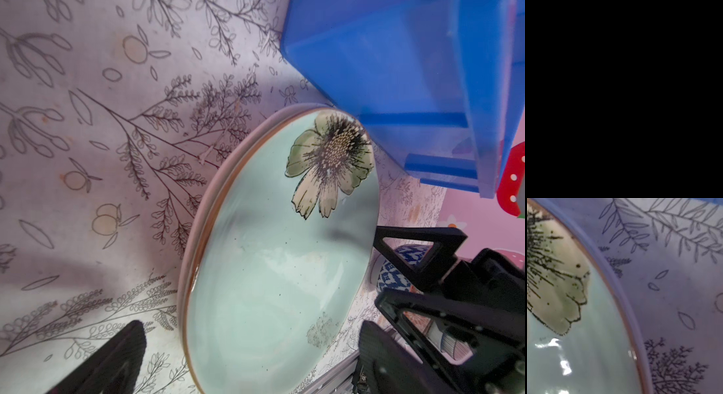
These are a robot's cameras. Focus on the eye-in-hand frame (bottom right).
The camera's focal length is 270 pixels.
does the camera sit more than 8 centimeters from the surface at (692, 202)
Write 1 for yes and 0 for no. 1
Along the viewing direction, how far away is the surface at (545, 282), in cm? 10.8 centimeters
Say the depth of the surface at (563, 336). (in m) 0.109 meters
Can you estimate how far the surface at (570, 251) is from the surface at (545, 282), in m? 0.016 meters
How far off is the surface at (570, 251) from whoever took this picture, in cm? 10.1 centimeters
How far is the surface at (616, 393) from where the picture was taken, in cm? 10.0 centimeters
